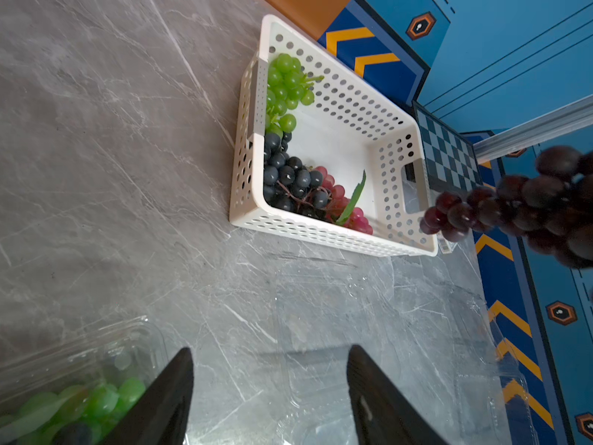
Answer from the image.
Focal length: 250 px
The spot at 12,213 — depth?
I'd say 16 centimetres.
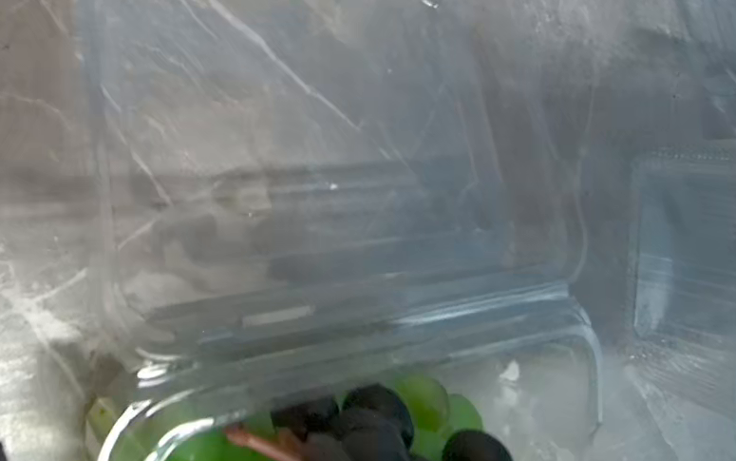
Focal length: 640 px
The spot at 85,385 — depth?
I'd say 18 centimetres.
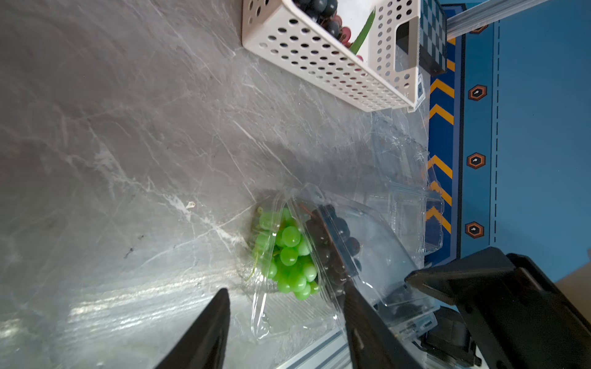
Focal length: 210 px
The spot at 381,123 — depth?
I'd say 44 centimetres.
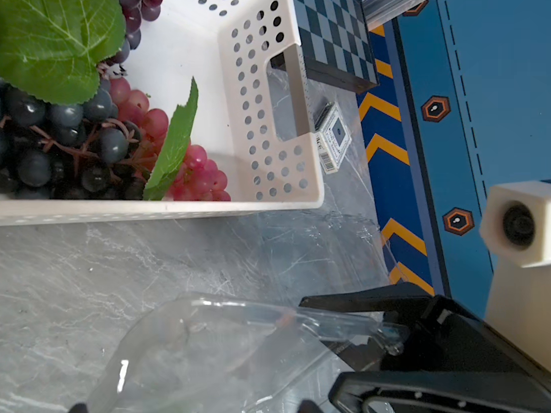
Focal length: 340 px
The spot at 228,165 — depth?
I'd say 34 centimetres.
